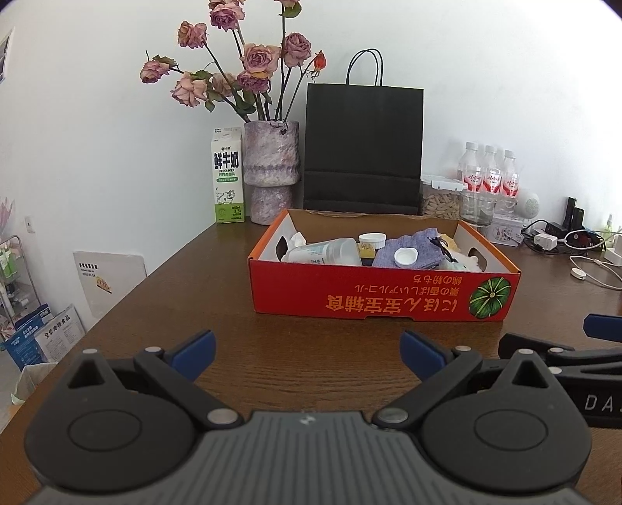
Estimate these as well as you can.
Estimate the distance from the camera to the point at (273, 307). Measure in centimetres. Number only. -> 33.8
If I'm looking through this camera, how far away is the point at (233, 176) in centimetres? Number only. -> 65.2
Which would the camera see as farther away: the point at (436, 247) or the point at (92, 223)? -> point at (92, 223)
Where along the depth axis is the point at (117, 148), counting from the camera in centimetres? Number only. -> 74.4
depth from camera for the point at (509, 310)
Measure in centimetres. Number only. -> 33.7
